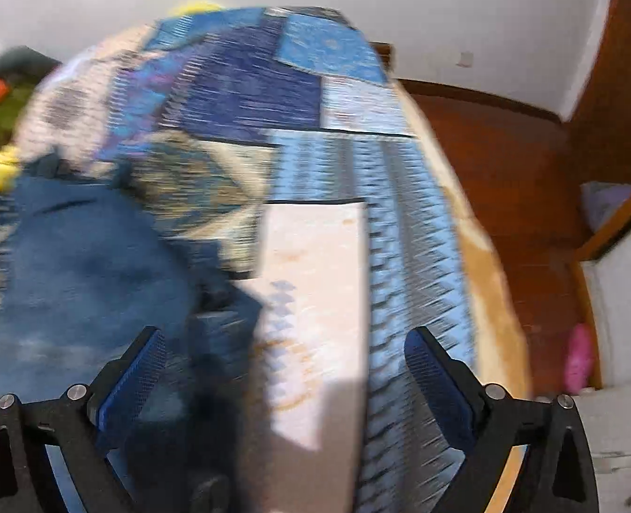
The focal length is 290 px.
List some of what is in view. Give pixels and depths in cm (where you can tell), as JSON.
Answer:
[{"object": "bedspread", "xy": [317, 293], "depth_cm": 22.2}, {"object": "jeans", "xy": [82, 269]}]

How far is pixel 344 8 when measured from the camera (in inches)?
35.51

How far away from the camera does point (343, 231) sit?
0.824ft

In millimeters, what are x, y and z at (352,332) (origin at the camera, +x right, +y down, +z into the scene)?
(27, 54, 205)

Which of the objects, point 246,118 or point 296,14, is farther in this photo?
point 296,14

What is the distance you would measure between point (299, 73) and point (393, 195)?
282mm

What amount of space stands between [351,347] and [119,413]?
0.16m

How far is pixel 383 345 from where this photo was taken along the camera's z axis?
0.20 meters

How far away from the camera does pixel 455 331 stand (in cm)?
20.0

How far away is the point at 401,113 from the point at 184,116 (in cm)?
31.6

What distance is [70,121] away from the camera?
1.157 feet

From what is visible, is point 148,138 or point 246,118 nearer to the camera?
point 148,138

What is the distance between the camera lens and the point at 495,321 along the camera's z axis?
0.22 metres

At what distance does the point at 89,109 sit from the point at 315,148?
0.44m

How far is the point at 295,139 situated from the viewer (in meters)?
0.34

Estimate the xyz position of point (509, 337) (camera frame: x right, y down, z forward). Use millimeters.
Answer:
(183, 75, 219)

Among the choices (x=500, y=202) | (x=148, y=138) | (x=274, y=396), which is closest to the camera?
(x=274, y=396)

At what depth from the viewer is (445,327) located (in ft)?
0.66
